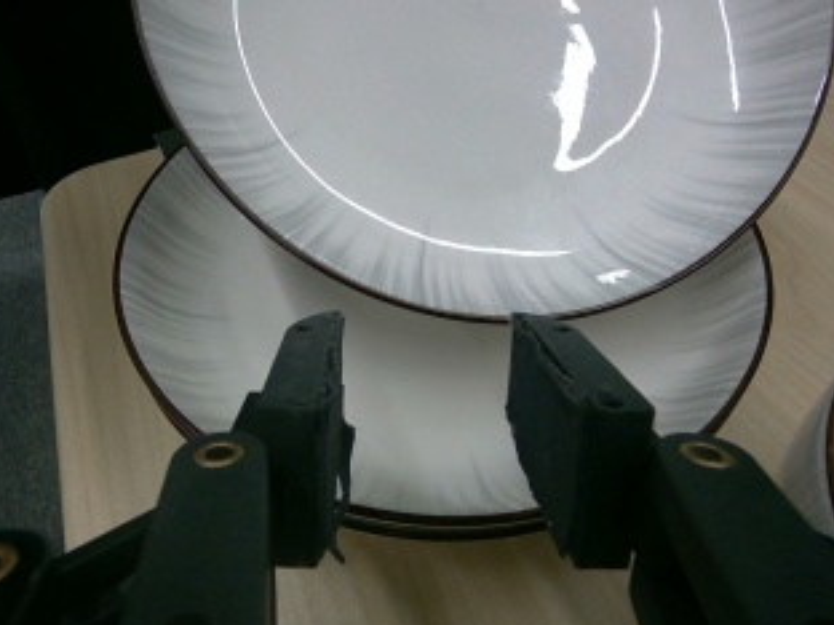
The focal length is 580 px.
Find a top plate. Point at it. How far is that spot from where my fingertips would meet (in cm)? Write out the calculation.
Where the fingertips would meet: at (421, 353), depth ≈ 11.2 cm
Top plate: at (509, 156), depth ≈ 16.7 cm
Forward = object depth − fingertip depth = 16.7 − 11.2 = 5.5 cm
Right of the fingertips ≈ 3.0 cm
Down from the fingertips ≈ -5.4 cm
Total distance = √(forward² + right² + down²) = √(5.5² + 3.0² + (-5.4)²) = 8.3 cm
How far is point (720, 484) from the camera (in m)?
0.06
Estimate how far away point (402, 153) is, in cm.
16.3
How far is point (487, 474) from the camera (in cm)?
14.2
